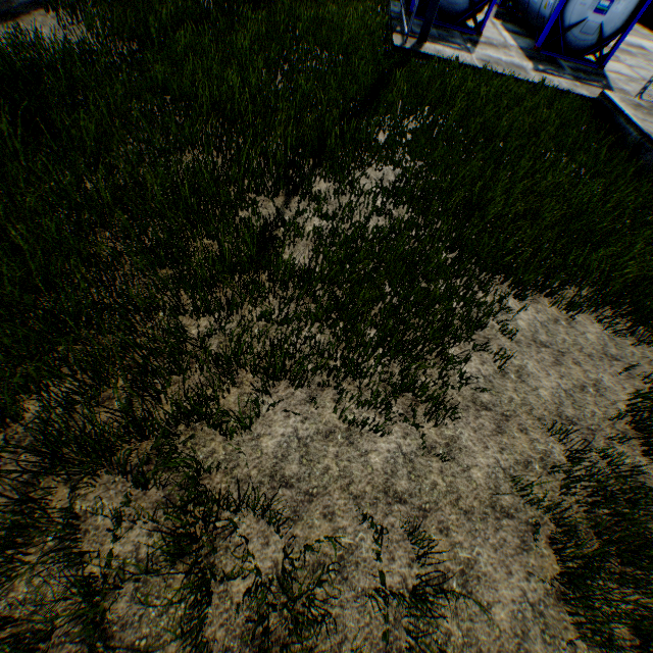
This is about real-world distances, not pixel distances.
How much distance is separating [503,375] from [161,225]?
4484mm

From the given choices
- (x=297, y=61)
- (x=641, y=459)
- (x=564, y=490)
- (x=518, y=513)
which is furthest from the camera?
(x=297, y=61)

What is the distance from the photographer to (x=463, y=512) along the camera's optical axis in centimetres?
287

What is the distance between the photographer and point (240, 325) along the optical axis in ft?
11.3

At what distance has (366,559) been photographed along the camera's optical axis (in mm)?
2551

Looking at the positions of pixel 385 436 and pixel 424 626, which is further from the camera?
pixel 385 436

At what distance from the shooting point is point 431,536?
98.0 inches

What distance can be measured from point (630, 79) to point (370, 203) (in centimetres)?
1576

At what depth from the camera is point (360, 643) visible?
7.45ft

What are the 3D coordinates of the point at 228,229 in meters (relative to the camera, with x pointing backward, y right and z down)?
(-4.06, -1.23, -1.21)

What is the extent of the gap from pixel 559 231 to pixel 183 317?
5.83m

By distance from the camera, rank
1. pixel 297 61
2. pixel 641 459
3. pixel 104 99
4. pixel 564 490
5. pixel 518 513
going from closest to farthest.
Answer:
pixel 518 513, pixel 564 490, pixel 641 459, pixel 104 99, pixel 297 61

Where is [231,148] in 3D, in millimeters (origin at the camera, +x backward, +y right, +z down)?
(-4848, -1416, -2643)

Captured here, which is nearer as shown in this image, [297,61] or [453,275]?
[453,275]

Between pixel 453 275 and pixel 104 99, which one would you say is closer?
pixel 453 275

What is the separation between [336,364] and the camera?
3273 mm

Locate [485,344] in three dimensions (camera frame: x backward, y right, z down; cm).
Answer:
(-387, 188, 21)

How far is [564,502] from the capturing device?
3.08 meters

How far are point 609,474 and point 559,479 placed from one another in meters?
0.61

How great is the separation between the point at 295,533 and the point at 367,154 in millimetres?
5571

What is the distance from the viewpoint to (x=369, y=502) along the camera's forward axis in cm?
279

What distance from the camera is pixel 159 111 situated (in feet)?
17.3

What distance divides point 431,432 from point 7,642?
129 inches
